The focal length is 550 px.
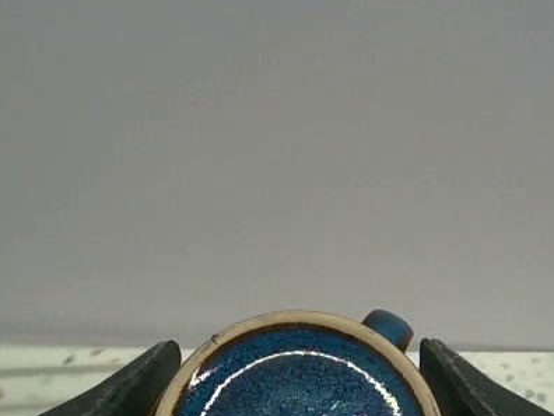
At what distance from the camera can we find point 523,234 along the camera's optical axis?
0.556m

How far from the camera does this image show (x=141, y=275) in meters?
0.505

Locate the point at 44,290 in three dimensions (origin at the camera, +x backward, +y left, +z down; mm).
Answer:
(-501, 206, 74)

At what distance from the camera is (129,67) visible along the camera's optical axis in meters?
0.358

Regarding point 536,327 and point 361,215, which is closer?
point 361,215

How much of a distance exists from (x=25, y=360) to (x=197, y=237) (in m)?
0.208

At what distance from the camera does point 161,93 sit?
14.71 inches

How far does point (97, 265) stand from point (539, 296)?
0.524 m

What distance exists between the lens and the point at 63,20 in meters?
0.331

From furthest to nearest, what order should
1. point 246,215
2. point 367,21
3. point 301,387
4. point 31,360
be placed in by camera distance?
point 31,360 → point 246,215 → point 367,21 → point 301,387

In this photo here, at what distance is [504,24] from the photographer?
37.1cm

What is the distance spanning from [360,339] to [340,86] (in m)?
0.312

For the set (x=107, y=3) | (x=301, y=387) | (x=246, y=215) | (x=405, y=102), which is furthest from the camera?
(x=246, y=215)

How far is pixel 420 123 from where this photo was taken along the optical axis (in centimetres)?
42.5

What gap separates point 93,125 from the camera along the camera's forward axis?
1.262 feet

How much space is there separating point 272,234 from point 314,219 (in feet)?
0.132

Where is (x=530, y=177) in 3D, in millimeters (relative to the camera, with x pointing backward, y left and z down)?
(-493, -238, -29)

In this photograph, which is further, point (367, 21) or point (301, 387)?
point (367, 21)

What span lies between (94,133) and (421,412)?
0.343 m

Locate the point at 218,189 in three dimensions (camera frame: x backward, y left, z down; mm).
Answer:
(-443, 45, -14)

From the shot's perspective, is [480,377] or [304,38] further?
[304,38]

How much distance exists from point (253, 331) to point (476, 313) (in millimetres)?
627

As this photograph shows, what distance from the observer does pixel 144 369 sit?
12.1 cm
